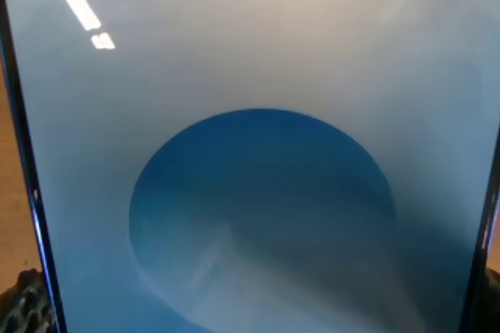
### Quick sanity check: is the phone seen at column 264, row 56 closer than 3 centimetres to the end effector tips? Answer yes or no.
no

